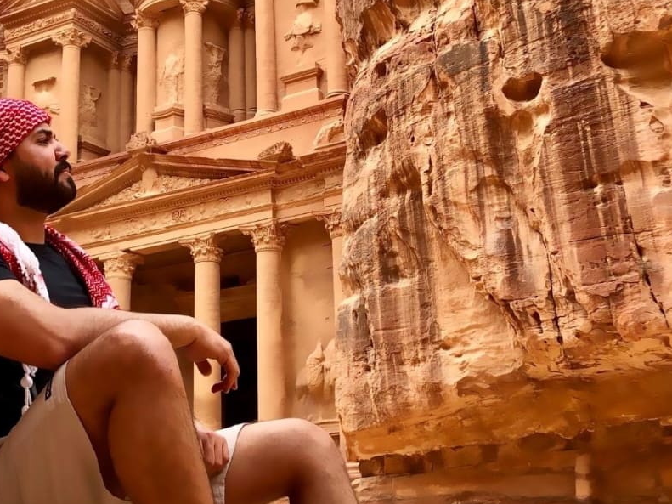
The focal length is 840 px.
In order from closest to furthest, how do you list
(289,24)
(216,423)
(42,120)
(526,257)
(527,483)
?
(42,120) < (526,257) < (527,483) < (216,423) < (289,24)

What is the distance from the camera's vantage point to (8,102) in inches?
105

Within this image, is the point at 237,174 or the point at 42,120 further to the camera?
the point at 237,174

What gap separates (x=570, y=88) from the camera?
563 centimetres

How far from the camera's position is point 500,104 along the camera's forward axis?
6.02 m

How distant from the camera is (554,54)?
5.77 m

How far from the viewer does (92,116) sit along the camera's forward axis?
1053 inches

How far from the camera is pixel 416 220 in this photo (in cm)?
677

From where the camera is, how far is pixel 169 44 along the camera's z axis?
83.1 feet

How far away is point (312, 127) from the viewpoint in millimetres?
20749

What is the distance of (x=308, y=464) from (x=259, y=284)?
15430 millimetres

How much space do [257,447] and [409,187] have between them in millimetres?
4567

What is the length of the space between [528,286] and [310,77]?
17.4m

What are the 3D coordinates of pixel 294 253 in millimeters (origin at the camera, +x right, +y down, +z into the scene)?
(-923, 38, 18526)

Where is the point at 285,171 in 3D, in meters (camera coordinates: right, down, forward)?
(-1.11, -1.74, 18.15)

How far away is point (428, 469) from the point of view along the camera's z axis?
7.55 meters

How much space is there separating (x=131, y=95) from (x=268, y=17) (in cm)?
656

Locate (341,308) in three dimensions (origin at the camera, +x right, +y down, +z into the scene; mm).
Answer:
(43, 501, 7378)

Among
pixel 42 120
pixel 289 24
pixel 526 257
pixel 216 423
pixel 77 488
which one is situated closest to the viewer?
pixel 77 488

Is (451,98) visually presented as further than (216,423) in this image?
No

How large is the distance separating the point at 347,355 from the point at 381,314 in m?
0.59

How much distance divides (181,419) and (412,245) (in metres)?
4.83

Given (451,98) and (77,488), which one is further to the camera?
(451,98)
